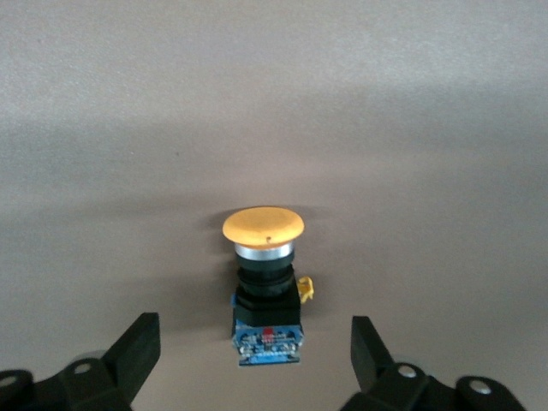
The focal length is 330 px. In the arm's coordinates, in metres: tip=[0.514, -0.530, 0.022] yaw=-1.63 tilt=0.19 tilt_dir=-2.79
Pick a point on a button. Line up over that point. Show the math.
Button: pixel (265, 287)
Going straight down, the gripper lands at: (255, 334)
Error right in the image ≈ 0.004 m
Error up in the image ≈ 0.026 m
Image right, in the arm's axes = (cos(yaw), sin(yaw)) = (cos(-1.63), sin(-1.63)) = (-0.059, -0.998)
Image up, in the arm's axes = (-sin(yaw), cos(yaw)) = (0.998, -0.059)
Move = error right × image right + error up × image up = 0.004 × (-0.059, -0.998) + 0.026 × (0.998, -0.059) = (0.026, -0.006) m
New position = tip + move = (0.514, -0.530) + (0.026, -0.006) = (0.540, -0.536) m
Length of the move = √(0.026² + (-0.006)²) = 0.027 m
Already lined up (within 0.02 m)? 0.027 ≥ 0.02, so no
